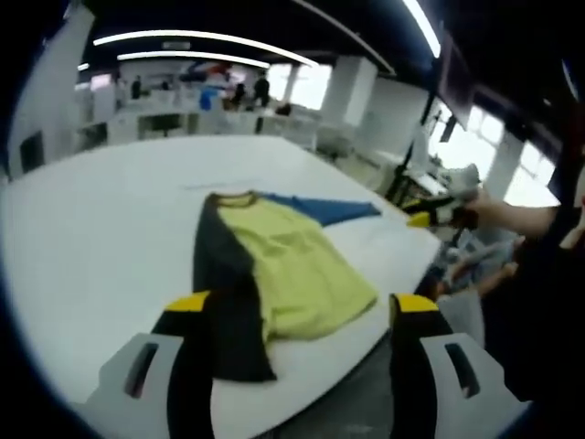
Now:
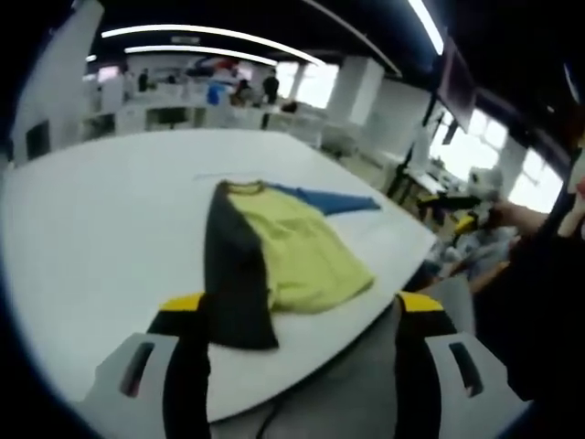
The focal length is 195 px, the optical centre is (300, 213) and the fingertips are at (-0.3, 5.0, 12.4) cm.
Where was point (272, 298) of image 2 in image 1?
[267, 328]
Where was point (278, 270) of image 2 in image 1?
[272, 293]
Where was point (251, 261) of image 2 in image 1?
[243, 284]
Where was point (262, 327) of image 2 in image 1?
[258, 359]
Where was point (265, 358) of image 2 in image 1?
[262, 390]
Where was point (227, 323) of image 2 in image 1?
[220, 353]
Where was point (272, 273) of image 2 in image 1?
[266, 298]
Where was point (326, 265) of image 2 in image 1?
[325, 284]
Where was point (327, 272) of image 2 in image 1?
[325, 290]
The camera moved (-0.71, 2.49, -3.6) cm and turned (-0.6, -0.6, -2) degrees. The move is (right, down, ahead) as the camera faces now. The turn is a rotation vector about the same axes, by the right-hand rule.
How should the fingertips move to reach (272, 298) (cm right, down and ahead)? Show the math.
Match in image 1: (267, 328)
Lens distortion: too large to triangulate
Depth by eye ≈ 26.0 cm
Right of the camera ≈ -4.0 cm
Down from the camera ≈ 12.3 cm
Offset = (right, down, depth) - fingertips = (-4.0, 12.3, 26.0) - (-0.3, 5.0, 12.4) = (-3.7, 7.3, 13.6) cm
Is that point where the fingertips would close? no
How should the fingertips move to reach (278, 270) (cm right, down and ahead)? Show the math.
Match in image 1: (272, 293)
Lens distortion: too large to triangulate
Depth by eye ≈ 33.8 cm
Right of the camera ≈ -4.0 cm
Down from the camera ≈ 10.2 cm
Offset = (right, down, depth) - fingertips = (-4.0, 10.2, 33.8) - (-0.3, 5.0, 12.4) = (-3.7, 5.2, 21.4) cm
Is that point where the fingertips would close? no
